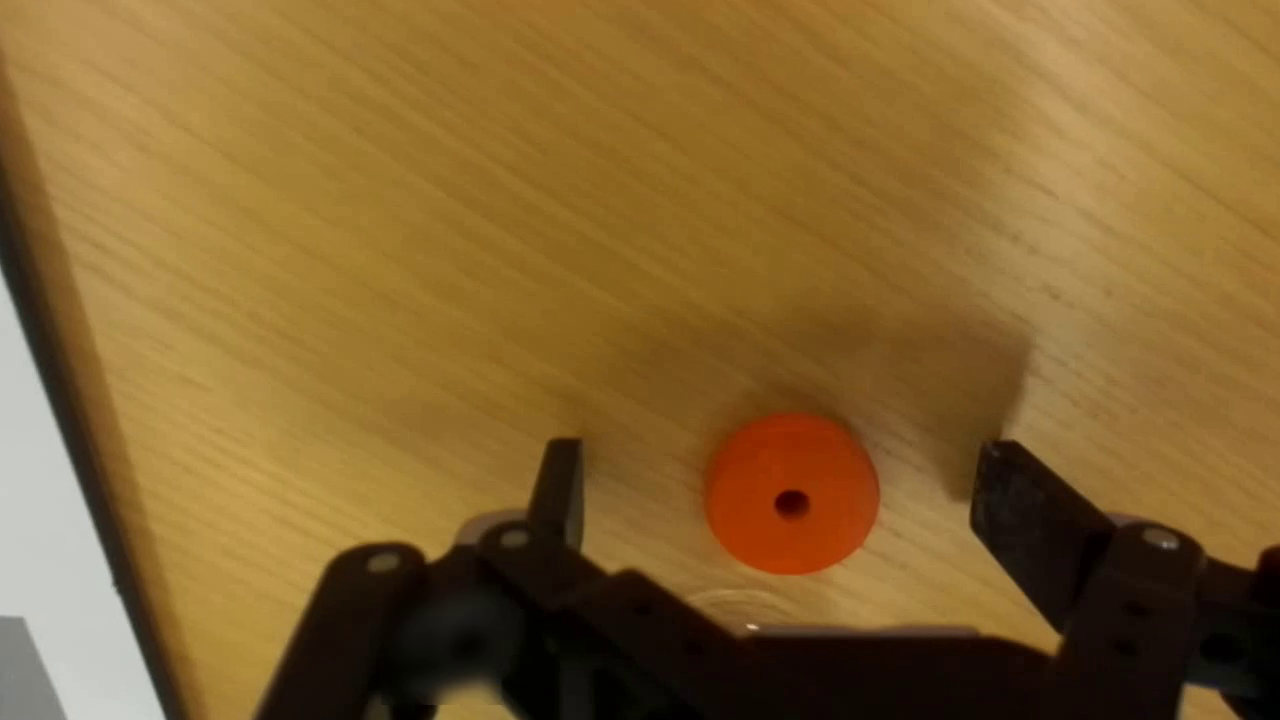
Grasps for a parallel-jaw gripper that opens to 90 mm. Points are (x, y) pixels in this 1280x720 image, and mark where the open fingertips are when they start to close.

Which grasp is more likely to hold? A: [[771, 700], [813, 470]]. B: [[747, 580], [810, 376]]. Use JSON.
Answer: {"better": "B", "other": "finger_hits_object"}

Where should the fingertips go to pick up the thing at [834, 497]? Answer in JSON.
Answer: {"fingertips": [[659, 520], [925, 450]]}

